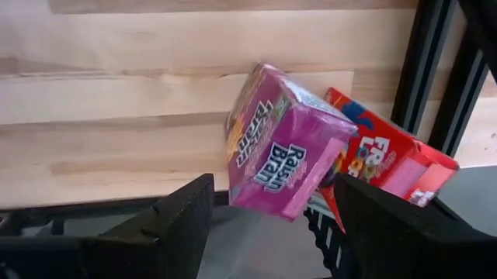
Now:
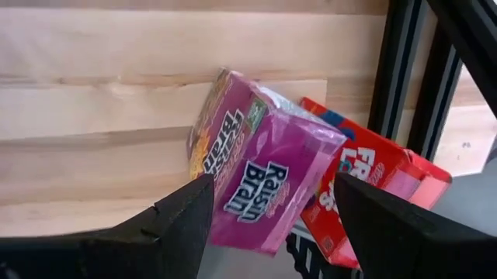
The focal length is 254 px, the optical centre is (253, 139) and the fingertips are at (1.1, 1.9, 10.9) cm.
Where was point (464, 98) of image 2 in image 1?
[495, 90]
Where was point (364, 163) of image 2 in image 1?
[379, 150]
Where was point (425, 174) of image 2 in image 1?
[431, 162]
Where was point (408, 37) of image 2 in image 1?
[436, 31]
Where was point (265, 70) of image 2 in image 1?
[297, 63]
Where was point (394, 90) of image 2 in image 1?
[419, 82]
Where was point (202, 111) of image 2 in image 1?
[238, 99]
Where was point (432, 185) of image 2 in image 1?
[438, 171]
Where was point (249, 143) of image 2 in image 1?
[275, 129]
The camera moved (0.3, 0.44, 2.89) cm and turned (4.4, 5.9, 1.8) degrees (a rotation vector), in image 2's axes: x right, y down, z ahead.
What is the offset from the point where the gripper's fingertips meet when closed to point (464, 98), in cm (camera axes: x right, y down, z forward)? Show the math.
Match in image 1: (495, 90)
Lens distortion: small, but there's too little parallax to triangulate reliably
Estimated depth ≈ 26.0 cm
Right of the camera ≈ 22.0 cm
Down from the camera ≈ -4.2 cm
From the fingertips = (right, down, depth) − fingertips = (22.0, -4.2, 26.0) − (1.1, 1.9, 10.9) = (20.9, -6.1, 15.1) cm
Between the fingers? no
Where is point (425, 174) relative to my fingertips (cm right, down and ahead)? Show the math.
Match in image 1: (431, 162)
Lens distortion: small
With the camera's turn undone = (431, 162) rotated by (-4.4, -5.9, -1.8) degrees = (397, 175)
Parallax in x = 397 − 425 = -28 px
Pixels from centre = 397 − 253 = 144 px
Depth = (focal length × move right − pixels from centre × move ahead) ÷ parallax = (254 × 0.3 − 144 × 2.89) ÷ (-28) = (76.2 − 416.16) ÷ (-28) = -339.96 ÷ (-28) = 12.1 cm
Right of the camera = (x − centre x) × depth ÷ focal length = (425 − 253) × 12.1 ÷ 254 = 8.2 cm
Down from the camera = (y − centre y) × depth ÷ focal length = (174 − 139) × 12.1 ÷ 254 = 1.7 cm
From the fingertips = (right, down, depth) − fingertips = (8.2, 1.7, 12.1) − (1.1, 1.9, 10.9) = (7.1, -0.2, 1.2) cm
Between the fingers? no
